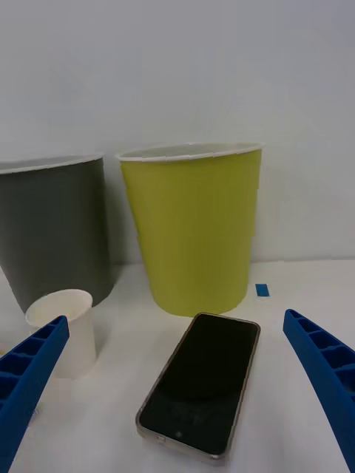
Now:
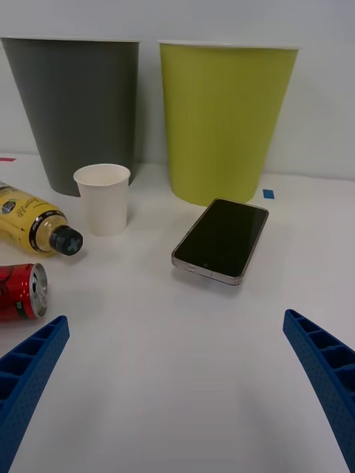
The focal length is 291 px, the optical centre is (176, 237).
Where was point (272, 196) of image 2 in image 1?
[266, 293]
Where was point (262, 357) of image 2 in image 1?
out of view
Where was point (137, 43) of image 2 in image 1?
[99, 160]
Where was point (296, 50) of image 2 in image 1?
[259, 149]
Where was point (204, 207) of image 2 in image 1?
[189, 318]
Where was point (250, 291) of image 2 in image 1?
[246, 458]
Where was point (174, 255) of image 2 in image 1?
[138, 420]
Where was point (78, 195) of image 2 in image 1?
hidden
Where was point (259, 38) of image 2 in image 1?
[224, 137]
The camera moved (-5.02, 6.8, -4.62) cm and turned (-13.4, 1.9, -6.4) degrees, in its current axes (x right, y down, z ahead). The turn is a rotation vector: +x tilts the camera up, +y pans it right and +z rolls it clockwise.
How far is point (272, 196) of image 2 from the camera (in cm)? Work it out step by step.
Same point in image 1: (266, 293)
Lens distortion: small
Corrected for the turn = (266, 293) rotated by (13.4, -1.9, 6.4) degrees = (251, 233)
Parallax in y = 233 - 196 = 37 px
Pixels from centre = 233 - 237 = -4 px
Depth = (focal length * move down - pixels from centre * move ahead) / parallax = (291 * 6.8 - (-4) * (-4.62)) / 37 = (1978.8 - 18.48) / 37 = 1960.32 / 37 = 53.0 cm
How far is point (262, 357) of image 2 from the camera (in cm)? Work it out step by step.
Same point in image 1: out of view, so can't triangulate
Depth ≈ 25.6 cm
